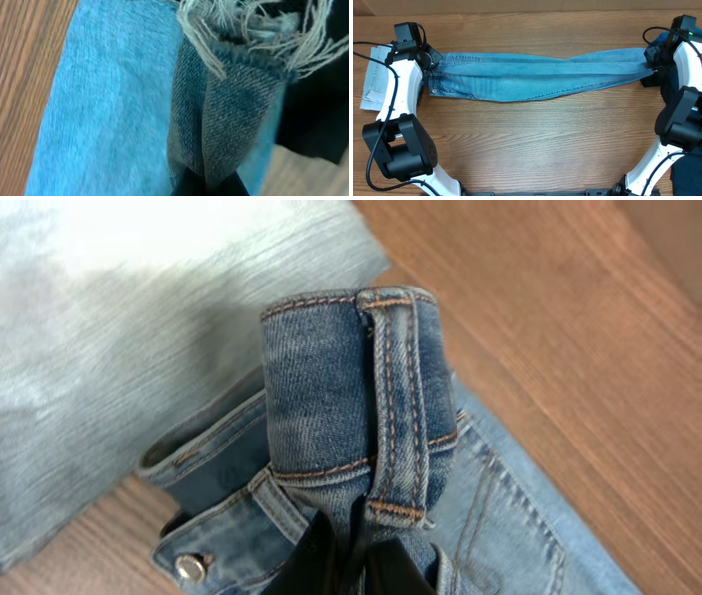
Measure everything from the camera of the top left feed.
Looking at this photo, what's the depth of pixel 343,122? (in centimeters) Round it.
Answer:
14 centimeters
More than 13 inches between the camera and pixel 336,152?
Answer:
no
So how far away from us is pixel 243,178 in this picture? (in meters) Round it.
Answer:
0.18 meters
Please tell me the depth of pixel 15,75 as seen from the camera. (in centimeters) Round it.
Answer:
22 centimeters
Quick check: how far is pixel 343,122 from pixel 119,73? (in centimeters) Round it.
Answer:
13 centimeters
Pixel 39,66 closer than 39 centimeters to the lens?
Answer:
yes
